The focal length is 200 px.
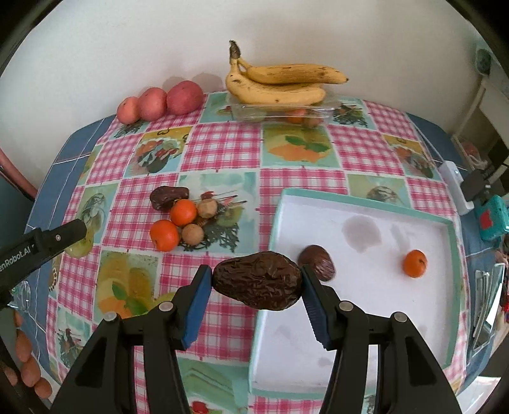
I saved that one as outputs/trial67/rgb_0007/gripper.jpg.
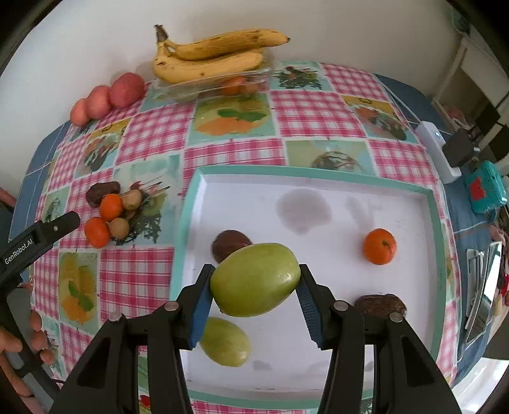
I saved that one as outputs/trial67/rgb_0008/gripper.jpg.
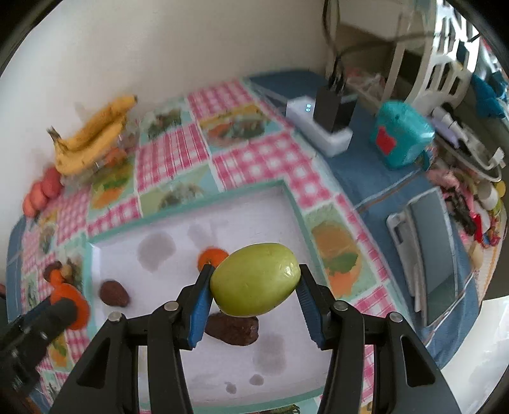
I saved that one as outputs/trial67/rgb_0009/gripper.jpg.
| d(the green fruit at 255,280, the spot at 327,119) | 23.5cm |
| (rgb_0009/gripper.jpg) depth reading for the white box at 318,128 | 25.4cm |
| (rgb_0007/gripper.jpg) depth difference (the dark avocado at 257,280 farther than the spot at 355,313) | 3.6cm |
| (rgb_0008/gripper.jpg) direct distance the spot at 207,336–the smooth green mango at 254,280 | 8.8cm |
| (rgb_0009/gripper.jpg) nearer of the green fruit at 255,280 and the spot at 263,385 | the green fruit at 255,280 |
